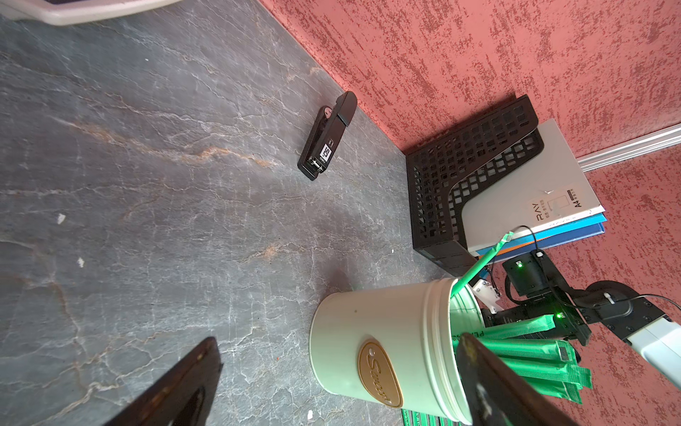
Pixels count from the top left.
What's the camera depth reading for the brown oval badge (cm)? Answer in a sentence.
As far as I can tell, the brown oval badge is 20.9 centimeters from the camera.
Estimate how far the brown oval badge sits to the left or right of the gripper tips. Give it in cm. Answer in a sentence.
The off-center distance of the brown oval badge from the gripper centerline is 3.4 centimeters right.
